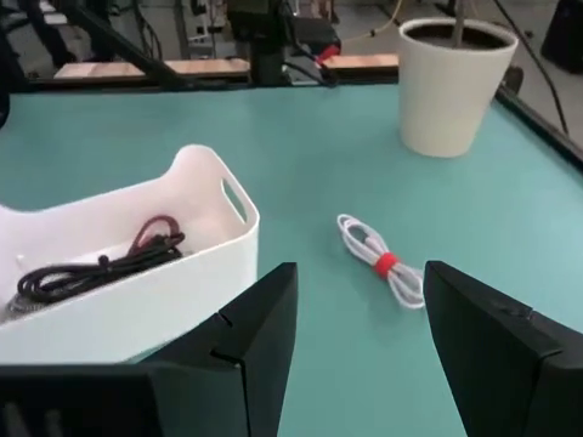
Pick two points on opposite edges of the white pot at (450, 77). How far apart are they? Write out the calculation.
Physical size ≈ 11.0 cm
Opposite edges: (400, 88), (497, 88)
Size in pixels = 497 - 400 = 97 px
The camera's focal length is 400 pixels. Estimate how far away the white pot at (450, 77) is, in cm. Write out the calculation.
Depth = focal length * physical size / size in pixels = 400 * 11.0 / 97 = 45.4 cm
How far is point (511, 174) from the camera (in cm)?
48.3
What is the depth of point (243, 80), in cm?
65.8
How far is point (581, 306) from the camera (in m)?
0.33
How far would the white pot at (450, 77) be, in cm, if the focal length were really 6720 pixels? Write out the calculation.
Depth = focal length * physical size / size in pixels = 6720 * 11.0 / 97 = 762.1 cm
